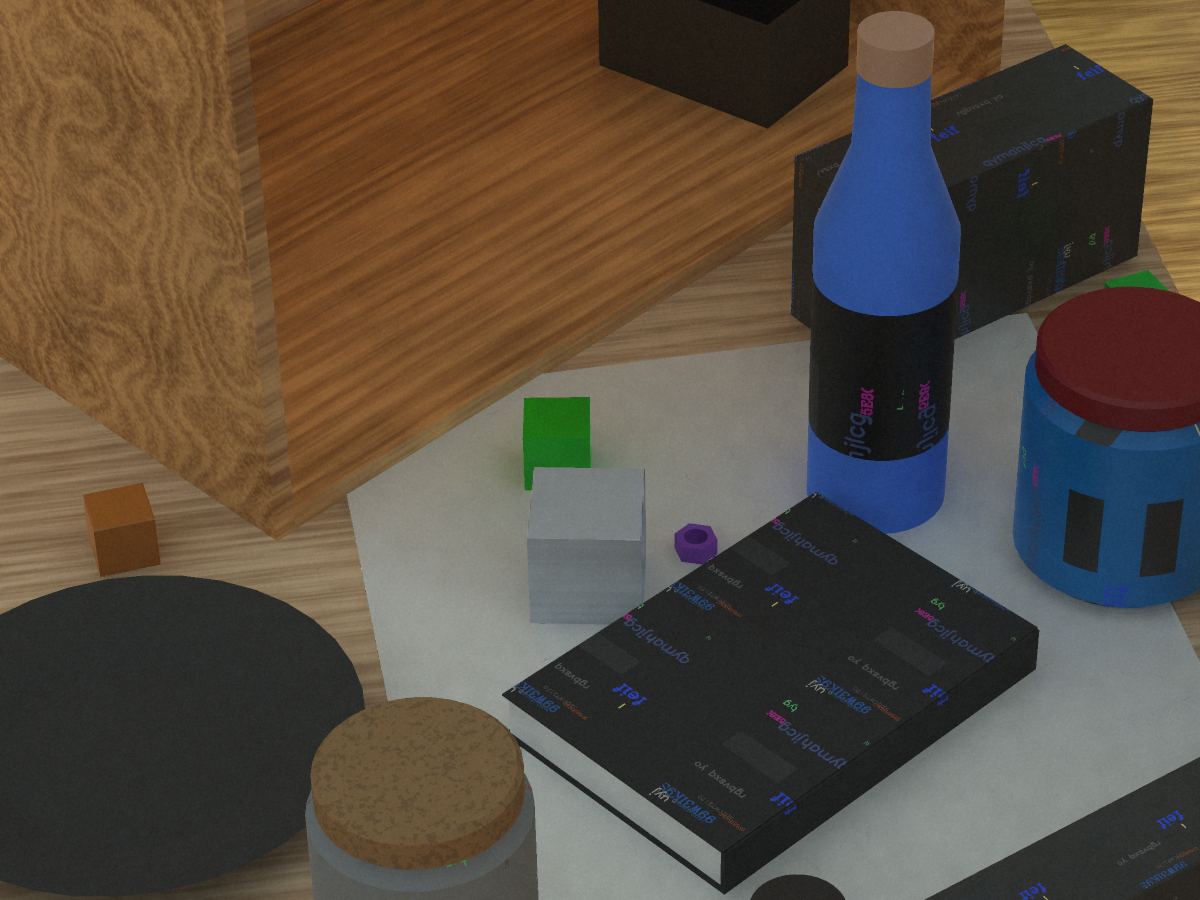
* **the cube @ [586, 544] camera depth (m):** 1.33
* **the jar @ [421, 807] or point [591, 721] farther away:** point [591, 721]
* **camera-to-point [580, 81] distance (m):** 1.67
